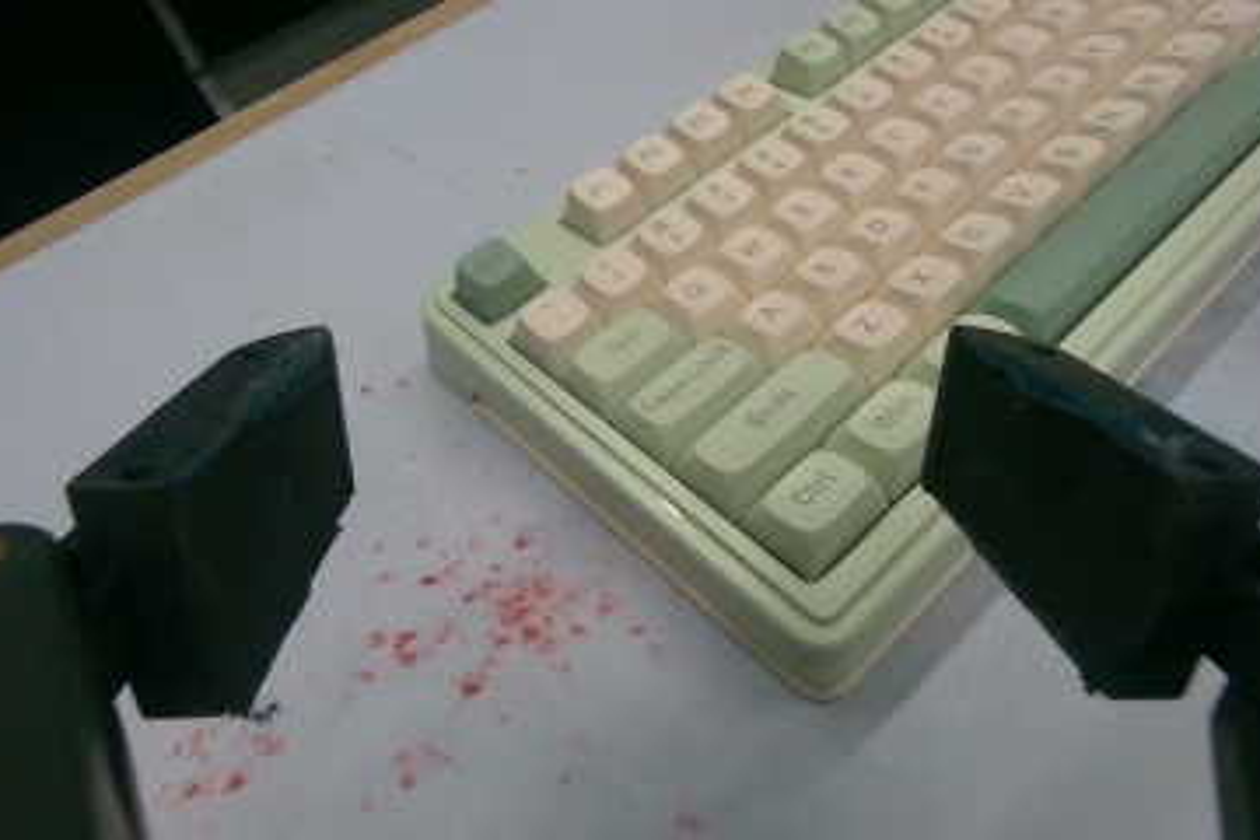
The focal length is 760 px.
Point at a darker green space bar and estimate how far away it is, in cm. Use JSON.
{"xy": [1086, 253], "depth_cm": 16.4}
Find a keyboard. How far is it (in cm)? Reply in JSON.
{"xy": [1016, 166], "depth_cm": 19.0}
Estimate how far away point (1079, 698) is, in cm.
13.2
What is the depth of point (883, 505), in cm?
14.0
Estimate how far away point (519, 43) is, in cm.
38.6
